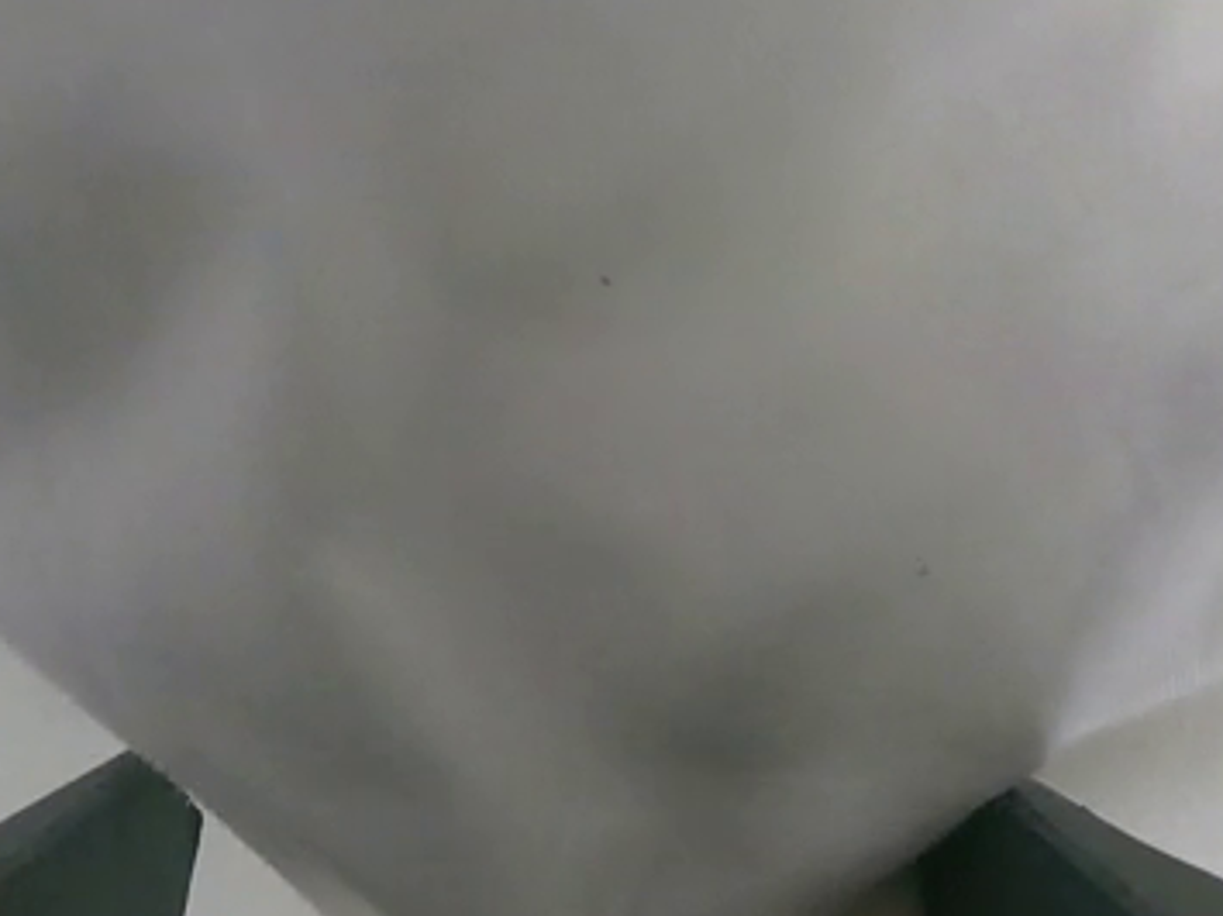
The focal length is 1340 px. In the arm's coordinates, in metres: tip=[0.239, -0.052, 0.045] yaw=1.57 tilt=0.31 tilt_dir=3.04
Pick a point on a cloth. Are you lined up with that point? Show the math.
Cloth: at (639, 332)
Spot straight below the gripper: (530, 766)
Offset right in the picture ≈ 0.010 m
Offset up in the picture ≈ 0.056 m
Picture right, in the arm's axes = (cos(yaw), sin(yaw)) = (cos(1.57), sin(1.57)) = (0.001, 1.000)
Picture up, in the arm's axes = (-sin(yaw), cos(yaw)) = (-1.000, 0.001)
Move = offset right × picture right + offset up × picture up = 0.010 × (0.001, 1.000) + 0.056 × (-1.000, 0.001) = (-0.056, 0.010) m
New position = tip + move = (0.239, -0.052) + (-0.056, 0.010) = (0.183, -0.042) m
Length of the move = √((-0.056)² + 0.010²) = 0.057 m
Lined up (within 0.02 m)? 0.057 ≥ 0.02, so no
